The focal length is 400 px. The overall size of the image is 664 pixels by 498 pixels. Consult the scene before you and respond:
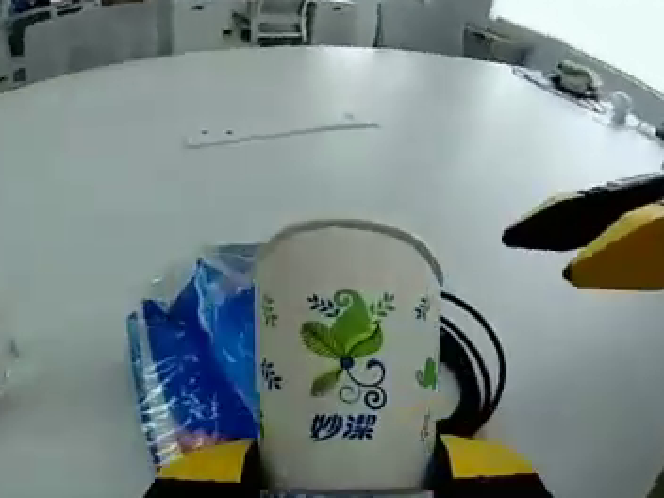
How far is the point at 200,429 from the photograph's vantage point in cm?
18.4

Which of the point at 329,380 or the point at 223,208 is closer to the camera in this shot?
the point at 329,380

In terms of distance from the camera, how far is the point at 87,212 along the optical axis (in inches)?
13.85

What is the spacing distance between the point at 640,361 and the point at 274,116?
567 mm

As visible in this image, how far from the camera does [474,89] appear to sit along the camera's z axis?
0.91 metres

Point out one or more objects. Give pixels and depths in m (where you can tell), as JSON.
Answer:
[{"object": "white paper cup", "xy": [348, 357], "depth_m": 0.094}, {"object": "coiled black cable", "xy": [476, 361]}, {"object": "blue plastic packet", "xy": [191, 366], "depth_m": 0.211}, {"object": "white table", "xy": [298, 102], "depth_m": 0.641}]

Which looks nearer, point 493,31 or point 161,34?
point 161,34

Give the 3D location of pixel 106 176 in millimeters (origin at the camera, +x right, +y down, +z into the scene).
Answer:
(-262, -87, 406)

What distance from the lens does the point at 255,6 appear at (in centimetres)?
283.2

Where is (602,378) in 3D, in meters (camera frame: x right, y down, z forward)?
(0.220, 0.103, 0.258)

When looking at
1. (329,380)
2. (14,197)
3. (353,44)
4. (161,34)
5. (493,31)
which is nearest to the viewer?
(329,380)

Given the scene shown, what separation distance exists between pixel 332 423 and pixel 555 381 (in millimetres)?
240

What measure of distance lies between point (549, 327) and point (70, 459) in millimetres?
367

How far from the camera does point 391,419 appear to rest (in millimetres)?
93

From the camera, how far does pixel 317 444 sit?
91mm

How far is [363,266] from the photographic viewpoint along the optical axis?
0.10 meters

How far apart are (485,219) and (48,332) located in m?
0.43

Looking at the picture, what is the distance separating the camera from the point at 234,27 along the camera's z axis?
2.99 metres
